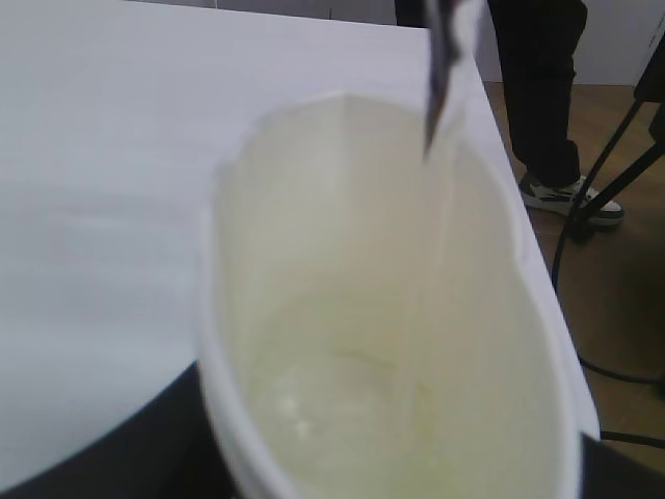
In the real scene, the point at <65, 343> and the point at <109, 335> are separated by 0.016 metres, point to point.
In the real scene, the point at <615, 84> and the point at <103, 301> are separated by 1.940 metres, point to point.
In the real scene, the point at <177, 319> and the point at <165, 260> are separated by 0.036 metres, point to point.
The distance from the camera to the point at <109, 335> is 0.211 metres.
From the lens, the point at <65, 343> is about 0.207 metres away.
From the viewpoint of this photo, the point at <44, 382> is 0.194 metres away.
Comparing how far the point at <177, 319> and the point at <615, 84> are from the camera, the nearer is the point at <177, 319>.
